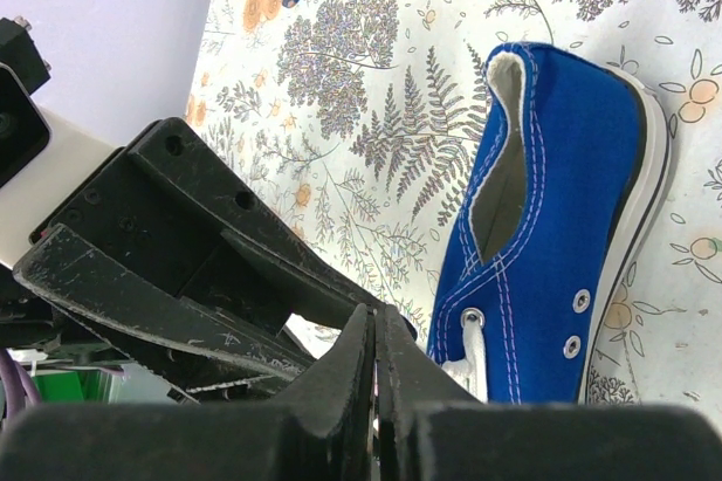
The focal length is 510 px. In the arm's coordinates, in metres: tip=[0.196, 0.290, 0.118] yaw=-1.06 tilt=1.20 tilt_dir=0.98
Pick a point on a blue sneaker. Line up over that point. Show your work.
Blue sneaker: at (569, 172)
Spot straight below the gripper: (489, 313)
Offset right in the picture ≈ 0.027 m
Offset up in the picture ≈ 0.049 m
Picture right, in the arm's axes = (cos(yaw), sin(yaw)) = (cos(-1.06), sin(-1.06)) = (0.489, -0.872)
Picture up, in the arm's axes = (-sin(yaw), cos(yaw)) = (0.872, 0.489)
Move = offset right × picture right + offset up × picture up = 0.027 × (0.489, -0.872) + 0.049 × (0.872, 0.489) = (0.056, 0.000) m
Goal = tip + move = (0.196, 0.290) + (0.056, 0.000) = (0.252, 0.290) m
Distance to move = √(0.056² + 0.000²) = 0.056 m
Already lined up (within 0.02 m)? 0.056 ≥ 0.02, so no
